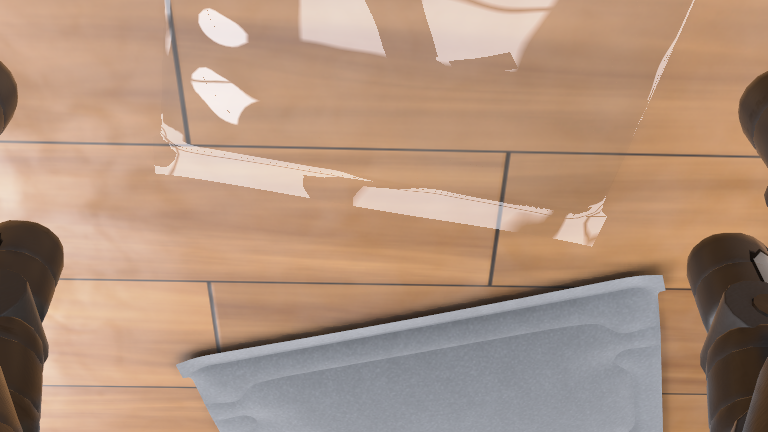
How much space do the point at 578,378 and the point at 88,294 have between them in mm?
308

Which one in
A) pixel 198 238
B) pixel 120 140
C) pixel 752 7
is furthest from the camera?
pixel 198 238

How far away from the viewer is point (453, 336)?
1.385 feet

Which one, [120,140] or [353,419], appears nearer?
[120,140]

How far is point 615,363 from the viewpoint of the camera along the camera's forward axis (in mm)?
436

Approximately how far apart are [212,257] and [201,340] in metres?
0.07

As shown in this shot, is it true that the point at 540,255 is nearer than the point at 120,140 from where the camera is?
No

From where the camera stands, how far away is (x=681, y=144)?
1.167 feet

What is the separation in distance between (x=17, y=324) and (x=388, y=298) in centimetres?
30.4

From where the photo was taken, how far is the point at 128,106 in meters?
0.34

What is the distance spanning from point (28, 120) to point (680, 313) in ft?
1.26

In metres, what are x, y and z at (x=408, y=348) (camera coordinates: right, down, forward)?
(0.015, 0.083, 0.427)

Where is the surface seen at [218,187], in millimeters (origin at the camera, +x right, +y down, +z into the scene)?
(-89, -15, 368)

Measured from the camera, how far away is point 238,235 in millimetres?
385

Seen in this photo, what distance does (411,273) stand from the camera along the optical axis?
1.315ft

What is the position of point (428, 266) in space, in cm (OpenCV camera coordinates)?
(2.6, 2.9, 39.8)

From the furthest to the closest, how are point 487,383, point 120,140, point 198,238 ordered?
point 487,383, point 198,238, point 120,140

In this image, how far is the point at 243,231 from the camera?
384 millimetres

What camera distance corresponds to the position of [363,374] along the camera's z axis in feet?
1.43

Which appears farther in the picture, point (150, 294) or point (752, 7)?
point (150, 294)

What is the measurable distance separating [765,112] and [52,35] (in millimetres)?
310

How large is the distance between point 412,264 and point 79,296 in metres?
0.20

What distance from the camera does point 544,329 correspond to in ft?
1.38
